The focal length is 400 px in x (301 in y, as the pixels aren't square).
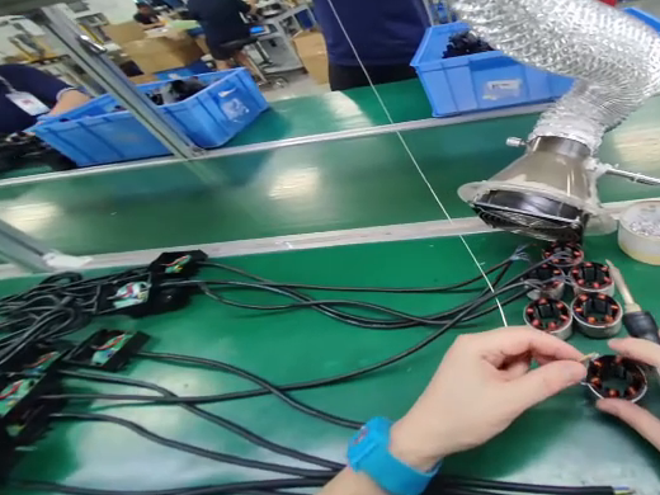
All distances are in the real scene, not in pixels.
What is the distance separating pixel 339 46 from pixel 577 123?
1.08m

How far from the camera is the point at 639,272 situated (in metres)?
0.37

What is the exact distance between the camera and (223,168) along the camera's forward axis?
46.19 inches

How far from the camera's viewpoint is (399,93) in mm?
1107

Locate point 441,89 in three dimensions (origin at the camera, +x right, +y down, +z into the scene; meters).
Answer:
(0.223, -0.441, 0.765)

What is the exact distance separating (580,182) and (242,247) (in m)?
0.54

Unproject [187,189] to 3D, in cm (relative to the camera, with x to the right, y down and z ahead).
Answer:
(-39.4, -23.3, 130.5)

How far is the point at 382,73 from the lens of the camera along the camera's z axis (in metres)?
1.07

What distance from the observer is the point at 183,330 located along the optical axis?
0.63 metres

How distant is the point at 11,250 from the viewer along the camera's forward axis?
0.89 meters

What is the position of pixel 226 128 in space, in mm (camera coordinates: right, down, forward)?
(-280, -437, 1167)

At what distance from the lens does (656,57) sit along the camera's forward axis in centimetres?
26.6

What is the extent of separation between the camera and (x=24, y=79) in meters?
1.69

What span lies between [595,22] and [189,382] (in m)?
0.62

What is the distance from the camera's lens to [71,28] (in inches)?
33.25
